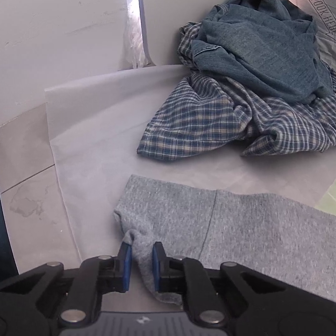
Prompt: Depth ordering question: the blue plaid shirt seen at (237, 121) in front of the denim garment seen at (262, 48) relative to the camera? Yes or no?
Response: Yes

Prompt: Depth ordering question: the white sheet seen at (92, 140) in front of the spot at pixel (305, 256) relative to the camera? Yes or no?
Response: No

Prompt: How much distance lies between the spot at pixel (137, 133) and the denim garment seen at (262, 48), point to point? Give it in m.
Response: 0.216

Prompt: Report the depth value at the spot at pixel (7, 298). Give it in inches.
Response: 2.1

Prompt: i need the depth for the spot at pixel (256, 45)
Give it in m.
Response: 0.278

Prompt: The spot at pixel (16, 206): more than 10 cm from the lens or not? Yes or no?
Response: Yes

